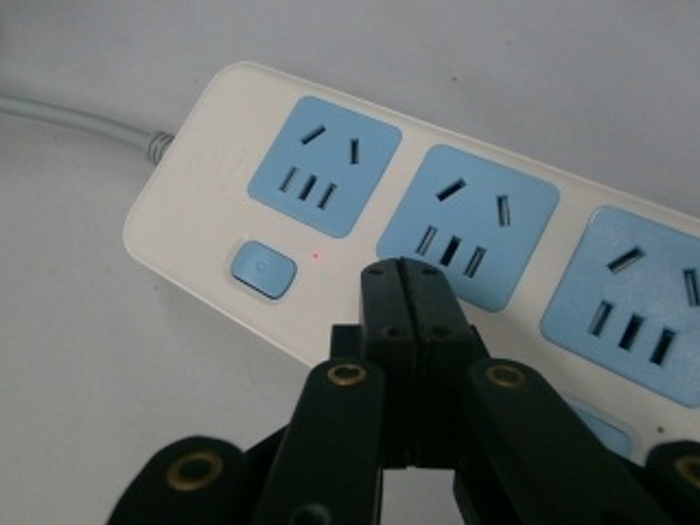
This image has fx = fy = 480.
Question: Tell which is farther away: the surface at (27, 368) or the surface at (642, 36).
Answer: The surface at (27, 368).

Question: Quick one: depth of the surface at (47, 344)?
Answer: 7 inches.

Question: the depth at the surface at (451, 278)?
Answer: 4 inches.

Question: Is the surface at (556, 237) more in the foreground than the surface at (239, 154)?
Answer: Yes.

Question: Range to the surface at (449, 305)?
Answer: 3 inches.

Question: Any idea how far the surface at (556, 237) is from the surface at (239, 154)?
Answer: 3 inches.

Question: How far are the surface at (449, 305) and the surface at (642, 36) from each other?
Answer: 5 inches.

